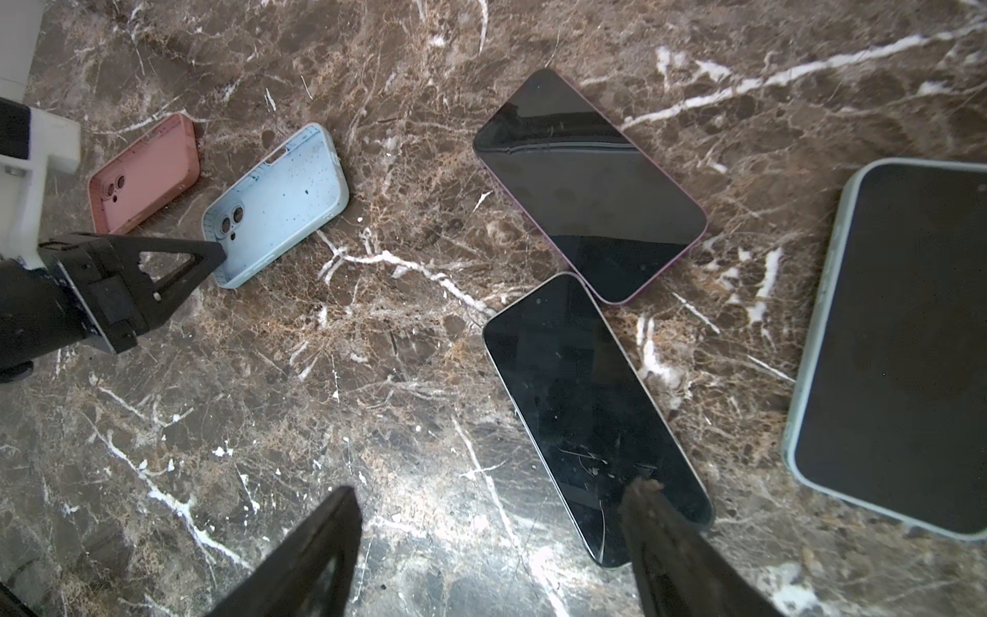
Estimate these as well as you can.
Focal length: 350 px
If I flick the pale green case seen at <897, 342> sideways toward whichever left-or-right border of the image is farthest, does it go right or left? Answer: left
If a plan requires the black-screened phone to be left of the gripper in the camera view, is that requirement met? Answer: no
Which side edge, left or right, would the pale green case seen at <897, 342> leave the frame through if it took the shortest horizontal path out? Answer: right
